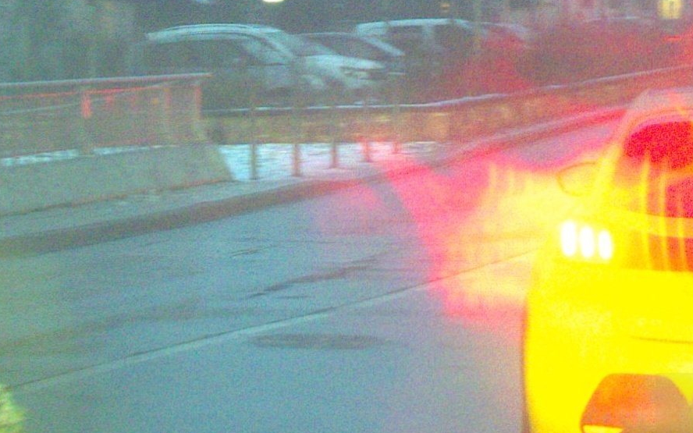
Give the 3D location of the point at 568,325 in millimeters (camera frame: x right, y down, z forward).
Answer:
(708, 346, 8572)

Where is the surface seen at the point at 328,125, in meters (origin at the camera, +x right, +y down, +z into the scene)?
(-0.24, -1.19, 35.22)

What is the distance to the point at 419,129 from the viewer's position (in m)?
34.9

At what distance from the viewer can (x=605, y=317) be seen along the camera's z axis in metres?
8.50

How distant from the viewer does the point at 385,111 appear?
115 ft

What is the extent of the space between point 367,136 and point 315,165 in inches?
231

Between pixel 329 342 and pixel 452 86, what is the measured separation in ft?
71.7

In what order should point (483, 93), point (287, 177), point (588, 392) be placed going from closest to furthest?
point (588, 392), point (287, 177), point (483, 93)

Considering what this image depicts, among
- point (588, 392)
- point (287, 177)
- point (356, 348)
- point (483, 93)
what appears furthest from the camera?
point (483, 93)

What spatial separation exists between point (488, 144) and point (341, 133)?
201cm

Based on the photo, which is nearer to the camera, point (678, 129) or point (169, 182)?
point (678, 129)

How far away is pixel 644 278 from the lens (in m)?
8.48

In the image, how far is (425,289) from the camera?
16.6 meters

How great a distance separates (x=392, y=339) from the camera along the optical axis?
46.2 ft

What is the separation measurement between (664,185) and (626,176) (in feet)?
1.42

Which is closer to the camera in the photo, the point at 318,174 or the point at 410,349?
the point at 410,349

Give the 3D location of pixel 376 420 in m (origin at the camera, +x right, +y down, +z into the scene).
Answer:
(0.13, 0.85, 11.21)

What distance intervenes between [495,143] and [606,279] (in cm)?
2610

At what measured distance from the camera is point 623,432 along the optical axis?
8372mm

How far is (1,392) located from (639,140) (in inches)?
88.9

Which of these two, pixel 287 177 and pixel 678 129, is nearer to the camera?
pixel 678 129

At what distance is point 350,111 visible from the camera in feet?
116

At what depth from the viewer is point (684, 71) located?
8.37 m
